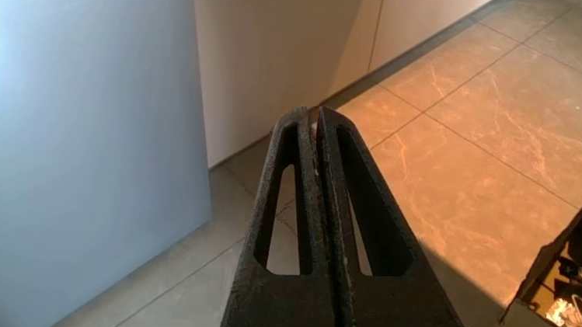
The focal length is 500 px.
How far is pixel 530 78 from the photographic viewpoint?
1615mm

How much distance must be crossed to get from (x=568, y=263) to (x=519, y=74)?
0.740 meters

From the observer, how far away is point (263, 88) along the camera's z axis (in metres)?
1.145

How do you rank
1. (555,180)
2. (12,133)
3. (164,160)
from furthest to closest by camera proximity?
(555,180) → (164,160) → (12,133)

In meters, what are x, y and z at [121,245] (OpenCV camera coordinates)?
(-0.338, 0.162, 0.992)

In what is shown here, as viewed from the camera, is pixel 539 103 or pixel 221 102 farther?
pixel 539 103

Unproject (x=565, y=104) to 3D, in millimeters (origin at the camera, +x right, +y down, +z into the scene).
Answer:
(825, -180, 1534)

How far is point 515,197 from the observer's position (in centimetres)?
128.9

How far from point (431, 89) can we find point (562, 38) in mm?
600

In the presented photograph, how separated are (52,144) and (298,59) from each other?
2.029 feet

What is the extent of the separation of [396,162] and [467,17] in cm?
79.8

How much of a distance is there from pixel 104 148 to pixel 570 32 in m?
1.686

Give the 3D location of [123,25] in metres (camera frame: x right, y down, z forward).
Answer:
(-0.243, -0.200, 0.705)

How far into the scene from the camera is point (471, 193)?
50.99 inches

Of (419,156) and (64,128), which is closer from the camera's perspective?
(64,128)

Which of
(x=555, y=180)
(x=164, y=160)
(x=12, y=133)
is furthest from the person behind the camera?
(x=555, y=180)

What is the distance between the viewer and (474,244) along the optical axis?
46.92 inches

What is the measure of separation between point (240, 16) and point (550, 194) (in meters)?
0.905

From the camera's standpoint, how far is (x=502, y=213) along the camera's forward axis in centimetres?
125.4

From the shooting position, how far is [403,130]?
1.432 m

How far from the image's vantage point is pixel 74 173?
2.631ft

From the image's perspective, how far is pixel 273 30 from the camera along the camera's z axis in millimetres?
1051

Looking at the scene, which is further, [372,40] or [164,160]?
[372,40]
